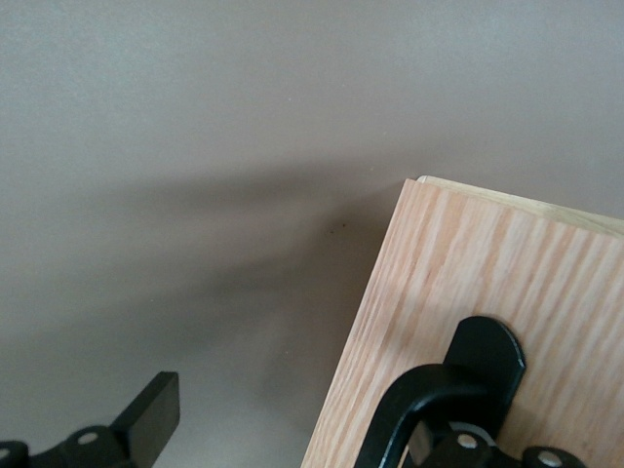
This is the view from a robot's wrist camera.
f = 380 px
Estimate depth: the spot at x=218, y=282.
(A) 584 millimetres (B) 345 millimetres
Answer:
(B) 345 millimetres
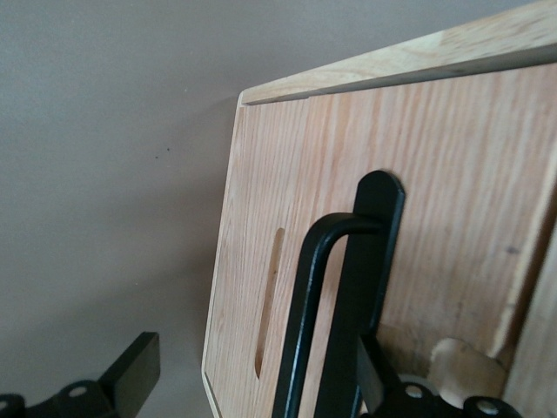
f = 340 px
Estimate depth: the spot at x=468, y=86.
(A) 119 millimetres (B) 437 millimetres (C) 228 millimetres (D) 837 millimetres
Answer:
(A) 119 millimetres
